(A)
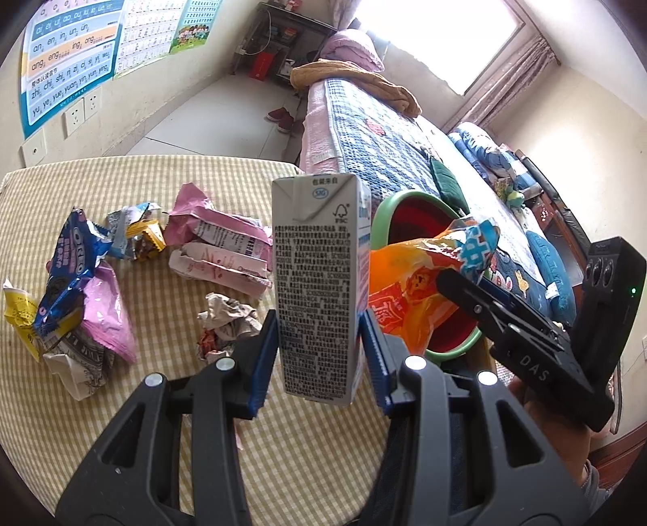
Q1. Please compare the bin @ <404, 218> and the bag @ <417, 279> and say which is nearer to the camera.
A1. bag

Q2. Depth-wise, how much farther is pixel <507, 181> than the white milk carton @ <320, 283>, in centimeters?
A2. 145.8

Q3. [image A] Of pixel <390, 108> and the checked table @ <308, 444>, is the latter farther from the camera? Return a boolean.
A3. False

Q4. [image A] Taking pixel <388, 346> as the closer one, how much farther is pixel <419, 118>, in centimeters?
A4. 142.4

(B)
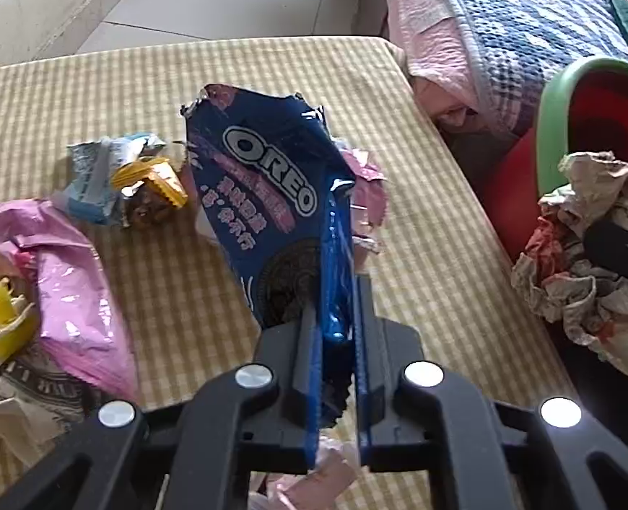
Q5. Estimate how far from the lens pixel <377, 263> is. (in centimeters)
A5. 29.8

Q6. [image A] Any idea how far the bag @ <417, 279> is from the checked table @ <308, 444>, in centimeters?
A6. 19.8

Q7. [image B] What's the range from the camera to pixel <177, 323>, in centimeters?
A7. 25.2

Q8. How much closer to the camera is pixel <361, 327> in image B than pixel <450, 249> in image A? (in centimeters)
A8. 5.6

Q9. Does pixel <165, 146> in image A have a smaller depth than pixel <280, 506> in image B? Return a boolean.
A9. False

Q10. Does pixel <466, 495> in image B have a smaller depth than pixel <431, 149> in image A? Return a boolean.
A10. True

